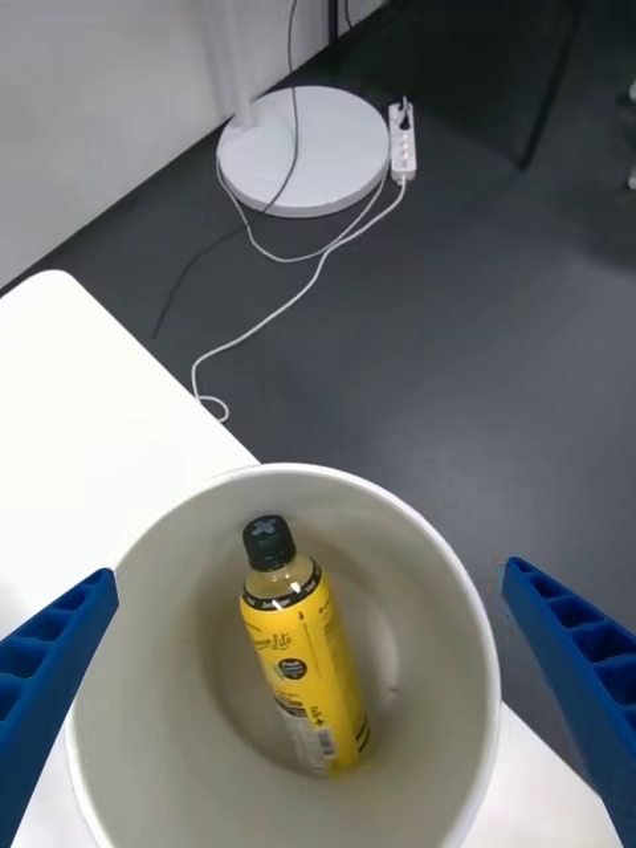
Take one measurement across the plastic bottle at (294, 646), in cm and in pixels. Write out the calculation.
Real size ~ 6.0 cm
Edges: (258, 659), (344, 630)
Apparent size = sqrt((344 - 258)**2 + (659 - 630)**2) = 91 px
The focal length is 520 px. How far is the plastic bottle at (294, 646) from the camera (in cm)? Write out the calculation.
Depth = focal length * real size / apparent size = 520 * 6.0 / 91 = 34.3 cm
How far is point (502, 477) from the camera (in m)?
1.254
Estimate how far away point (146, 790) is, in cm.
26.8
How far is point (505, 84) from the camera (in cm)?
180.5
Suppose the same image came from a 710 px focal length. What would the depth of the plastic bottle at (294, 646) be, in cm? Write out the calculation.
Depth = focal length * real size / apparent size = 710 * 6.0 / 91 = 46.8 cm
